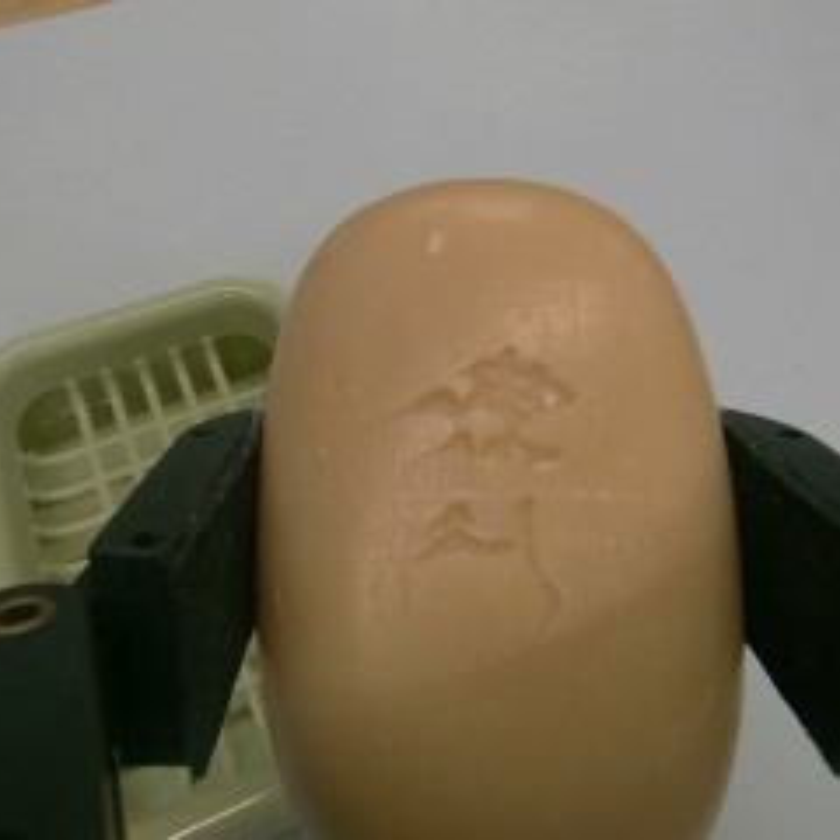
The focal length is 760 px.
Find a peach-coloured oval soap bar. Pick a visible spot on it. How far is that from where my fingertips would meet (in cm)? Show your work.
Where the fingertips would meet: pixel (471, 470), depth: about 11.4 cm
Peach-coloured oval soap bar: pixel (502, 586), depth: about 7.1 cm
Forward = object depth - fingertip depth = 7.1 - 11.4 = -4.3 cm
Right of the fingertips: about -0.1 cm
Down from the fingertips: about 0.8 cm
Straight-line distance = sqrt(forward^2 + right^2 + down^2) = sqrt((-4.3)^2 + (-0.1)^2 + 0.8^2) = 4.4 cm
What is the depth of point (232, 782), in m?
0.141
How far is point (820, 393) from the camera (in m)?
0.225
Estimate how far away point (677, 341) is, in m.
0.085
